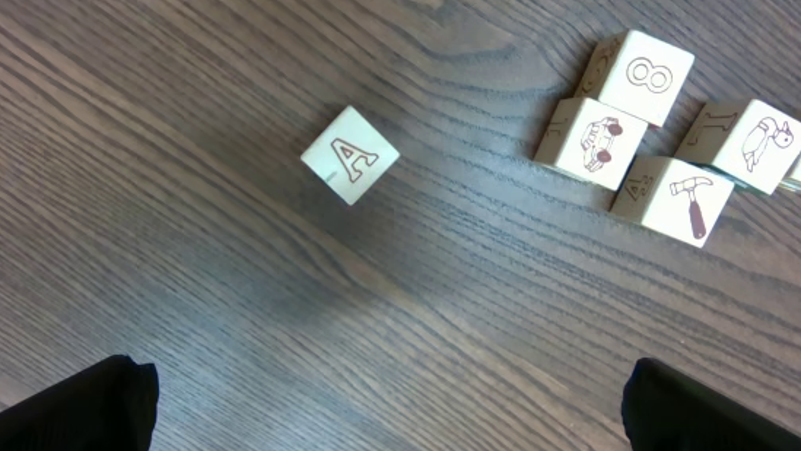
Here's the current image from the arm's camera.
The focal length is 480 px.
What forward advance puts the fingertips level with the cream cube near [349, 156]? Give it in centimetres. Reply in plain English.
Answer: The approach depth from the fingertips to the cream cube near [349, 156] is about 11.4 centimetres.
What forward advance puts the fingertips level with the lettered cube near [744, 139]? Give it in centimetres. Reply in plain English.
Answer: The approach depth from the fingertips to the lettered cube near [744, 139] is about 11.8 centimetres.
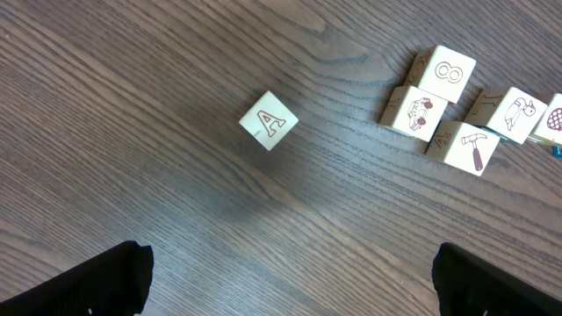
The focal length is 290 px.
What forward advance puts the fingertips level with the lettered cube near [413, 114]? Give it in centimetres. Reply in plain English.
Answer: The approach depth from the fingertips to the lettered cube near [413, 114] is about 11.6 centimetres.
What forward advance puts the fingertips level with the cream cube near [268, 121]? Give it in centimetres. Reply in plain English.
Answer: The approach depth from the fingertips to the cream cube near [268, 121] is about 11.4 centimetres.
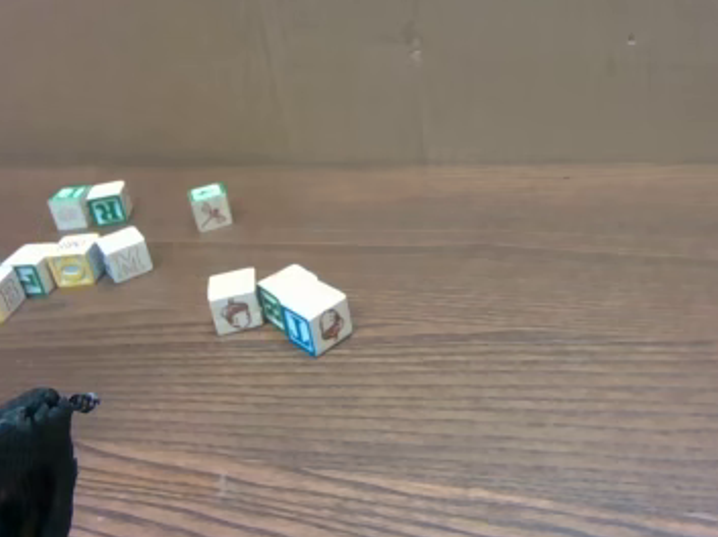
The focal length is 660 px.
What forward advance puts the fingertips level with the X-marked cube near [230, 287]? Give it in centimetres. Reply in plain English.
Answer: The approach depth from the fingertips to the X-marked cube near [230, 287] is about 29.4 centimetres.
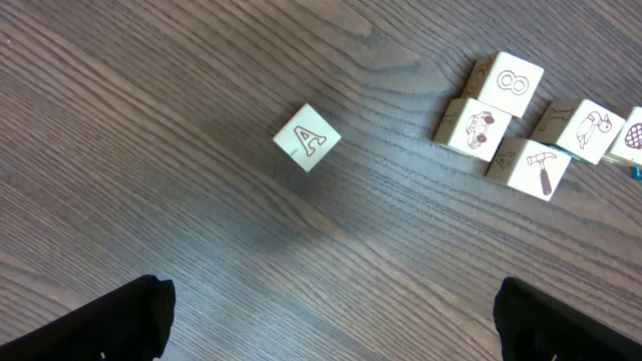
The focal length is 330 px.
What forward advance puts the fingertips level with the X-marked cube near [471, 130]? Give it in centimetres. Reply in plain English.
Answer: The approach depth from the fingertips to the X-marked cube near [471, 130] is about 11.7 centimetres.
